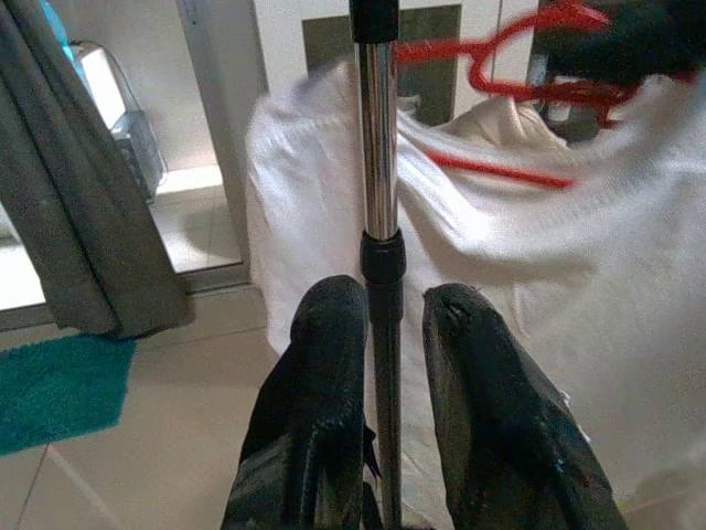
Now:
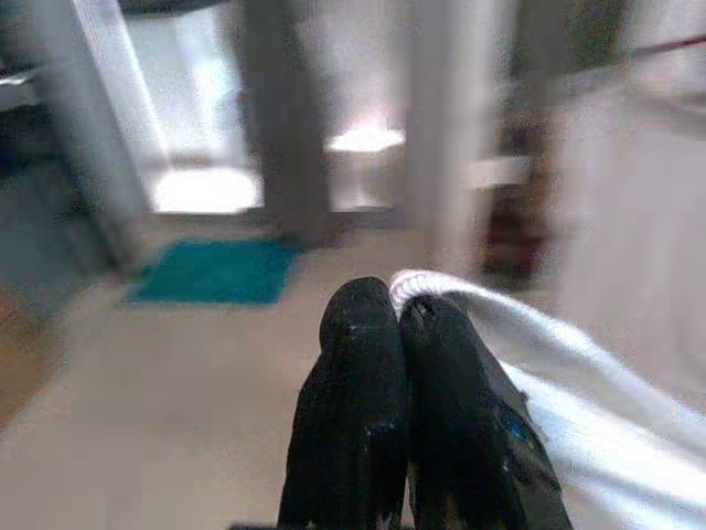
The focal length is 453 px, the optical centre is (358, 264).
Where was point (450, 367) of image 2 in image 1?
on the gripper
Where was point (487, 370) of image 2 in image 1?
on the gripper
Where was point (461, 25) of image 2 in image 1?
[268, 54]
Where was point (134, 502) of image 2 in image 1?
out of view
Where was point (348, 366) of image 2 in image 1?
on the gripper
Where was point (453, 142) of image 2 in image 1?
hidden
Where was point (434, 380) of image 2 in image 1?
on the gripper
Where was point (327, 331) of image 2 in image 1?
on the gripper
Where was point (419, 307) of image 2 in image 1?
on the gripper
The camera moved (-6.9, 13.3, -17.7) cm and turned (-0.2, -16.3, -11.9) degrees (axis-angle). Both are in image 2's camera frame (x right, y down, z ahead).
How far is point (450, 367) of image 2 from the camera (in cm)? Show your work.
Match in image 1: it moves with the camera, so can't triangulate
Depth ≈ 6.8 cm
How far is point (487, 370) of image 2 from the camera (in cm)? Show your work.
Match in image 1: it moves with the camera, so can't triangulate
Depth ≈ 6.7 cm
